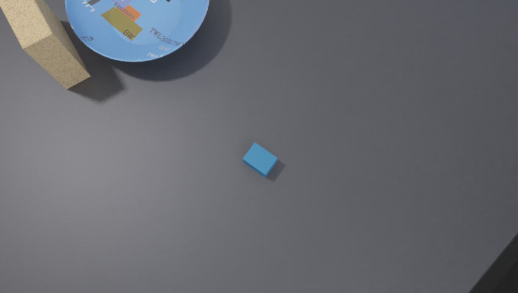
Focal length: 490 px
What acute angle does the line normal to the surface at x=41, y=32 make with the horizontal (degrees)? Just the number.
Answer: 90
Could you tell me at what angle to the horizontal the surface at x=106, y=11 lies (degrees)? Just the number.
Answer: 37
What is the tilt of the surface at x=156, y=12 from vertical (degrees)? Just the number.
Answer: 90
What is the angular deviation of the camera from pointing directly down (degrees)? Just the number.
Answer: 14
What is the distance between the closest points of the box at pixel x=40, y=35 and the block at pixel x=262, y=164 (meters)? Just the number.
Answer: 0.179
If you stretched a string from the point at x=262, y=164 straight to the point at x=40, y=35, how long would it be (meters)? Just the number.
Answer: 0.221
